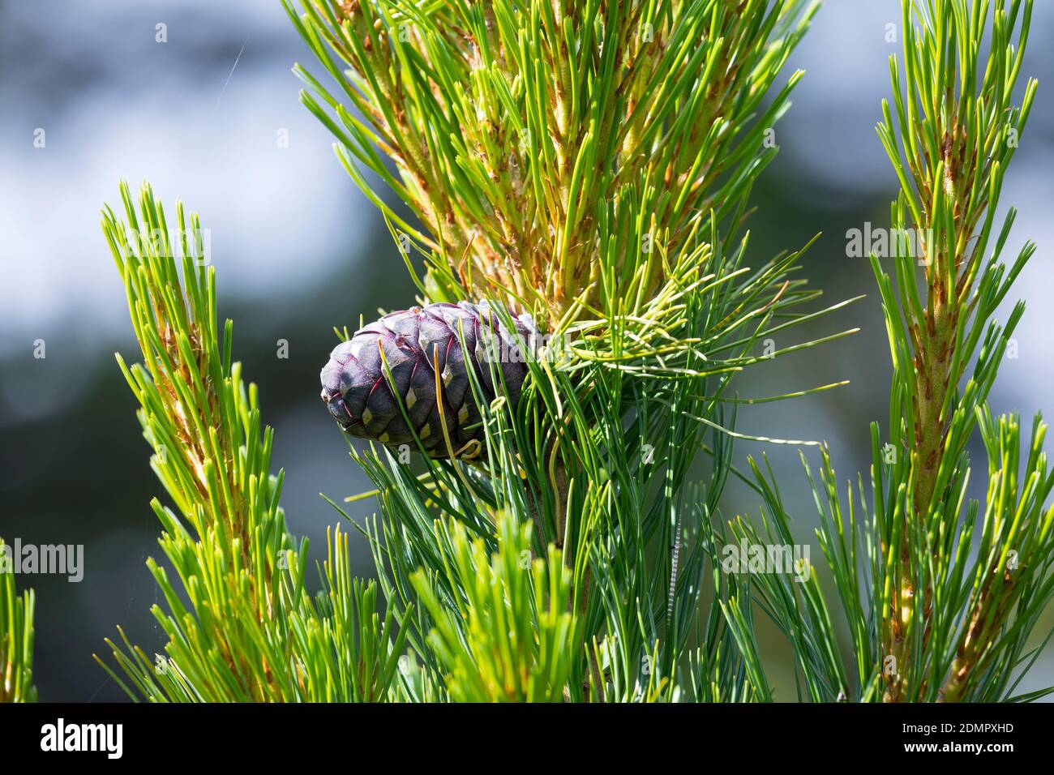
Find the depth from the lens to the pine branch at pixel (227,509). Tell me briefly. Close to 396 millimeters.
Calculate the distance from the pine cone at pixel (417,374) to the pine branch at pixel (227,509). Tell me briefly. Estimated: 71 millimeters.
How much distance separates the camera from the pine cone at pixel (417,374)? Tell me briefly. Looks like 397 millimeters.
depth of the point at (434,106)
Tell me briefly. Roughly 424 millimeters.
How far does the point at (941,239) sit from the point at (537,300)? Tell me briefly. The distance is about 127 millimeters.
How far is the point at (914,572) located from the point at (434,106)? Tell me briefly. It comes to 212 millimeters.
